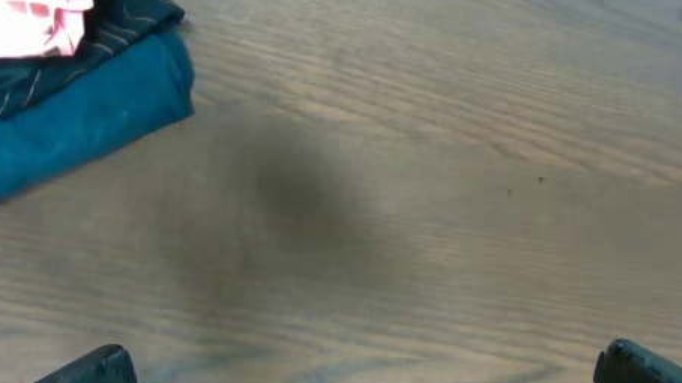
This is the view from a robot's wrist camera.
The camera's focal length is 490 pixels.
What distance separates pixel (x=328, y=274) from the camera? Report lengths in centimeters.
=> Looks like 35.2 cm.
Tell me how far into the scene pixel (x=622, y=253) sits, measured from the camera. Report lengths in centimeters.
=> Maybe 41.5 cm.
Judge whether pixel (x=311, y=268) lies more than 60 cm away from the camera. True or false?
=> False
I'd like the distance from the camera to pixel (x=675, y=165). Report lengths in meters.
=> About 0.475 m.
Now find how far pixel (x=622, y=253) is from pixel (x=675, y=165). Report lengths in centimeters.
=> Somewhere around 13.5 cm.
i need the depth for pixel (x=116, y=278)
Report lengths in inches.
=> Its depth is about 12.6 in.
